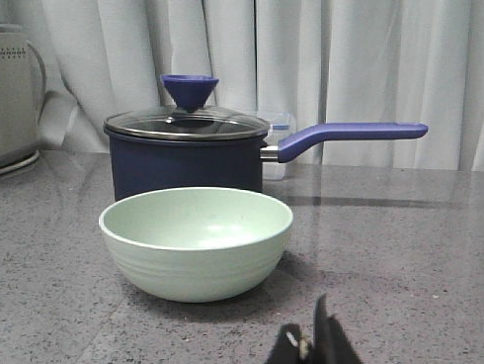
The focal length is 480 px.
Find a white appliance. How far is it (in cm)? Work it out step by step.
Position in the image: (14, 138)
Edges: (17, 25), (17, 167)
Apparent span = 167 - 25 = 142 px
Real span ≈ 18.0 cm
Depth = focal length × real span / apparent span = 480 × 18.0 / 142 = 60.8 cm
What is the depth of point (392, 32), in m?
0.69
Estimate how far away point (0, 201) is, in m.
0.54
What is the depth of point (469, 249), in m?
0.45
